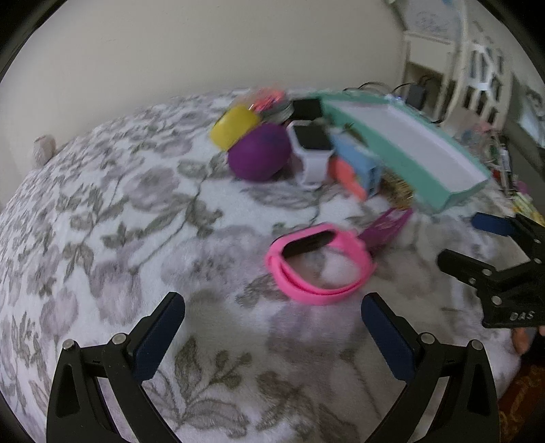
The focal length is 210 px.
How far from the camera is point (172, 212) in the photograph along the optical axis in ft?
0.533

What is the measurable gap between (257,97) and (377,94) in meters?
0.535

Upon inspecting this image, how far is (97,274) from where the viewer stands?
0.400ft

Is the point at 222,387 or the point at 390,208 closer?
the point at 222,387

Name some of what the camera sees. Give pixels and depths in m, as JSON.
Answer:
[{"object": "pink wristband", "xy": [318, 266], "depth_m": 0.133}, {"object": "floral blanket", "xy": [102, 222], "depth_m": 0.157}]

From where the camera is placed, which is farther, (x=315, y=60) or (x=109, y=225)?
(x=315, y=60)

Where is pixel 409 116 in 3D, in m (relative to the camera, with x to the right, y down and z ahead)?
(0.299, -0.257, 0.329)

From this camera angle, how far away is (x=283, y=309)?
0.115 metres

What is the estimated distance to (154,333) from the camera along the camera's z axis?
7.2 centimetres

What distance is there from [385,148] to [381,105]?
272 mm

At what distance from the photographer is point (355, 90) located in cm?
48.1

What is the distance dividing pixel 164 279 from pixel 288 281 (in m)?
0.082

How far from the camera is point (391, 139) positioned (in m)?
0.263

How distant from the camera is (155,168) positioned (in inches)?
8.12

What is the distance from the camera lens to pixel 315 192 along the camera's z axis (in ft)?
0.584

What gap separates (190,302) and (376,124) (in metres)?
0.377

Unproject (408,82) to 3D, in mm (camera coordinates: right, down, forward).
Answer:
(490, -542, 474)
